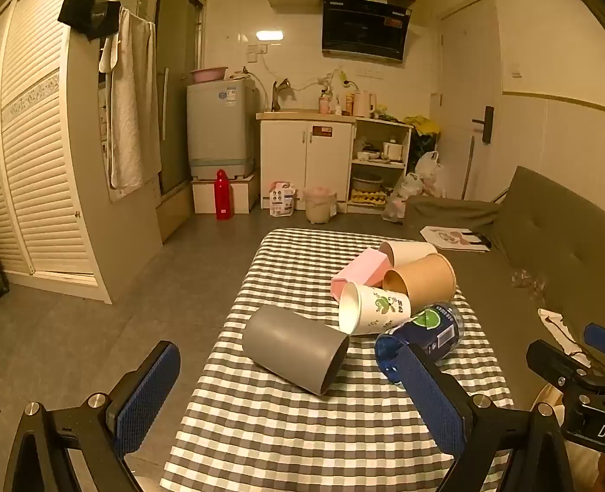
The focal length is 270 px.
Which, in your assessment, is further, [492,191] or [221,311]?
[492,191]

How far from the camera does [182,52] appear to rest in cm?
150.4

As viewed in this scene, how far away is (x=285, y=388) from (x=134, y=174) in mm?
1275

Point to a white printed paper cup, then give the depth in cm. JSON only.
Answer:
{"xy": [373, 309], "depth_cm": 30.3}

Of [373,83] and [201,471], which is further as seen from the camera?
[373,83]

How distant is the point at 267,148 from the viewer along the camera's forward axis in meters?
1.962

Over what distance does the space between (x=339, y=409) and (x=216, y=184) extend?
1.868 meters

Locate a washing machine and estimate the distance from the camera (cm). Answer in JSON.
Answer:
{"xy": [219, 128], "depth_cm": 177.2}

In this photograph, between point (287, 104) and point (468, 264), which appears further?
point (287, 104)

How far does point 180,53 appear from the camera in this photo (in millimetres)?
1482

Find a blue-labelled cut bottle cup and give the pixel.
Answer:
(421, 338)

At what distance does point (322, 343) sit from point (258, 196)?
2129 mm

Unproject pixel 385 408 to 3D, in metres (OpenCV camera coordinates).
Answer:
(0.091, 0.170, 0.236)

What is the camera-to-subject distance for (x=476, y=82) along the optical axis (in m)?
1.307

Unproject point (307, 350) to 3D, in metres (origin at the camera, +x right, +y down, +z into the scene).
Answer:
(0.005, 0.097, 0.235)

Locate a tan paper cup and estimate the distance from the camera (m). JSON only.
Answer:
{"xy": [421, 279], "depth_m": 0.342}

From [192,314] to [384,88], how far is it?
7.639 ft

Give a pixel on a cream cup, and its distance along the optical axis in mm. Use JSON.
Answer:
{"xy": [410, 251], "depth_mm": 420}

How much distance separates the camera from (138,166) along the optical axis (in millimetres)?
1107

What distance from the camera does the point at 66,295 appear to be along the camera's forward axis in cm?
103.1

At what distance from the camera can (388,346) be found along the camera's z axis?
26.8cm

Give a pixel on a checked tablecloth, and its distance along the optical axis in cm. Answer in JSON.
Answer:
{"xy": [281, 439], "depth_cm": 20.1}

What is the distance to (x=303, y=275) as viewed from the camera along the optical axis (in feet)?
1.510
